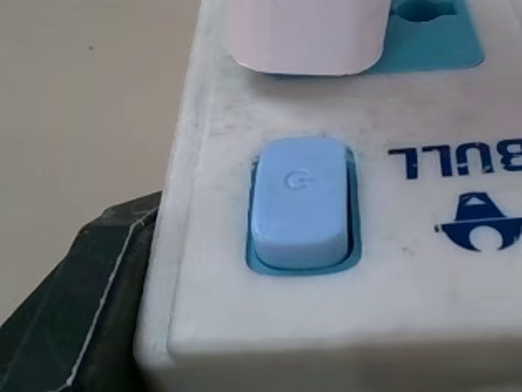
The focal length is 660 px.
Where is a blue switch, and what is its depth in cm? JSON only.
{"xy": [300, 216], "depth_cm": 7.3}
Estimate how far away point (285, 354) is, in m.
0.065
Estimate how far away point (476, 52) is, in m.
0.095
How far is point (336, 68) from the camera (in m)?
0.088
